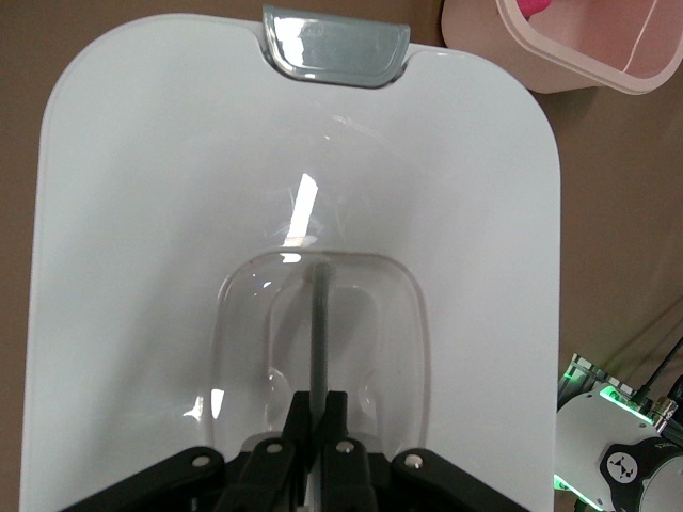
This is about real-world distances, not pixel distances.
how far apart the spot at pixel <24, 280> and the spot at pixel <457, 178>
My estimate is 40 cm.
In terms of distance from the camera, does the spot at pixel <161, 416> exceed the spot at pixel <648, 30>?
nope
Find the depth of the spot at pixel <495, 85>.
Estimated at 18 cm.
